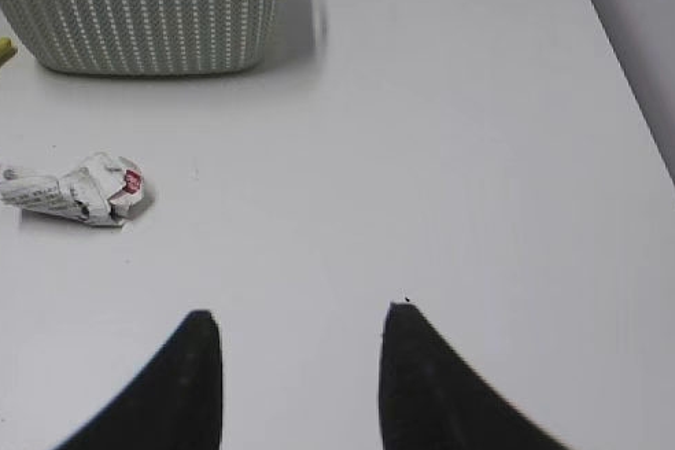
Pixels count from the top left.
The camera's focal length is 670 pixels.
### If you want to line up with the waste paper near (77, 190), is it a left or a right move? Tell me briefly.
Left, judging by the image.

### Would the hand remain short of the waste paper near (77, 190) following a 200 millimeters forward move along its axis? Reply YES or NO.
YES.

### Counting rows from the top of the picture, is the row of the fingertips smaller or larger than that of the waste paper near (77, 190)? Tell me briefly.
The row number is larger for the fingertips.

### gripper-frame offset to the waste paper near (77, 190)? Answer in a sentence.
You'd move 131 millimeters left, 79 millimeters down and 280 millimeters forward.

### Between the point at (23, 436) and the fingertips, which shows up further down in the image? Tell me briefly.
In the image, the point at (23, 436) appears further down.

